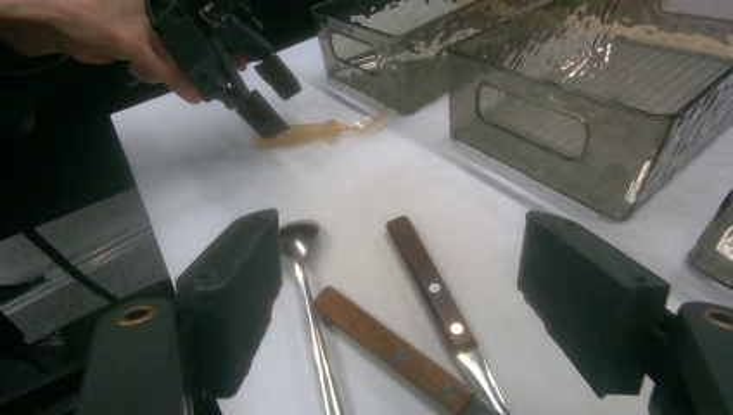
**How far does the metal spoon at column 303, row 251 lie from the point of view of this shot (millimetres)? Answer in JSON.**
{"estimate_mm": 250}

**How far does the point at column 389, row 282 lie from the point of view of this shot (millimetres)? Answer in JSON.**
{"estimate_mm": 229}

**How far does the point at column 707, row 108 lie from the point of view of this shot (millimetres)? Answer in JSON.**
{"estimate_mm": 210}

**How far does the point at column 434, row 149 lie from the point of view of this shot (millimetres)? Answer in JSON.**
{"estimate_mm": 318}

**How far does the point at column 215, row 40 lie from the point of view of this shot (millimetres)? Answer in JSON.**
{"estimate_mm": 275}

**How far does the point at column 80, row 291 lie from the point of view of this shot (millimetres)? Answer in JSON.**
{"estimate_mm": 1124}

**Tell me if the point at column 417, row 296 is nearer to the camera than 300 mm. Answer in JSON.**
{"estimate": true}

